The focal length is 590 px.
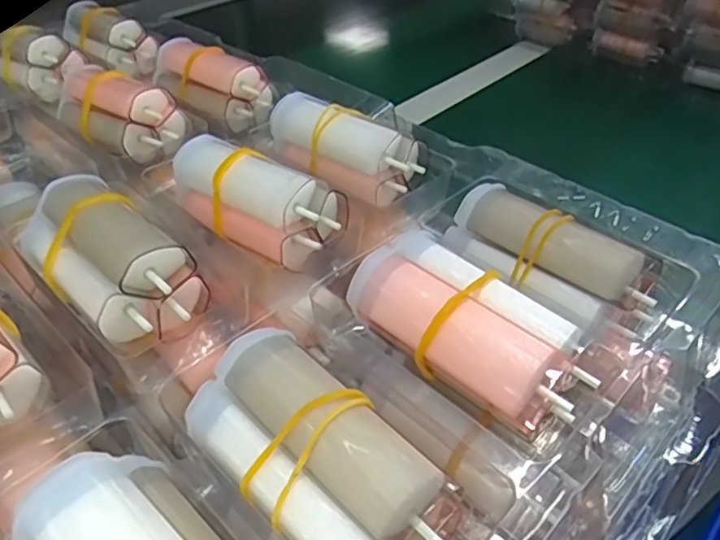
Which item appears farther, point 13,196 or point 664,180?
point 664,180

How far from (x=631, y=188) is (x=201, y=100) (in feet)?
1.818

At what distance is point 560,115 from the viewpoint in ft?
2.291

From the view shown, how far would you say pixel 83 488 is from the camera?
0.406 ft

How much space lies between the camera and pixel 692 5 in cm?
53.4

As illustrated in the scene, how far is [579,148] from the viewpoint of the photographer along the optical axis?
0.709 meters

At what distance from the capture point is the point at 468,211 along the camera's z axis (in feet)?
0.675

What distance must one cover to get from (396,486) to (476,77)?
70.5 cm

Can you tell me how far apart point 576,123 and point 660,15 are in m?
0.146

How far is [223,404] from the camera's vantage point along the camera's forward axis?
0.484ft

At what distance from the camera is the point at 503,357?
15.3cm

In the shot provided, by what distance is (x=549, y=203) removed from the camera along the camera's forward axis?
220 mm

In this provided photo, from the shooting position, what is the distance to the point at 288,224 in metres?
0.201

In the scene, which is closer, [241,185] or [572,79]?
[241,185]

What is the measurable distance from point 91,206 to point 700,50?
0.589 m

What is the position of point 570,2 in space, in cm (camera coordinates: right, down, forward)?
(22.0, -27.9, 62.1)

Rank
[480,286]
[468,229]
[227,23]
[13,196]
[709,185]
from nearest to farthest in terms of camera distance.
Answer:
[480,286], [468,229], [13,196], [709,185], [227,23]

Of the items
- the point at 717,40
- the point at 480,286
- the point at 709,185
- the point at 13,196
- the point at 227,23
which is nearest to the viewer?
the point at 480,286

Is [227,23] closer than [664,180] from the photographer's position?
No

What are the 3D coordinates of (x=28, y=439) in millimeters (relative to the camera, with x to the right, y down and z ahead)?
(-98, 50, 175)

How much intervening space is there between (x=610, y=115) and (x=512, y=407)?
57.3 centimetres

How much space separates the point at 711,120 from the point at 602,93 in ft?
0.358

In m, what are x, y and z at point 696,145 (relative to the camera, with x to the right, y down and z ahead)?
(0.337, -0.125, 0.596)
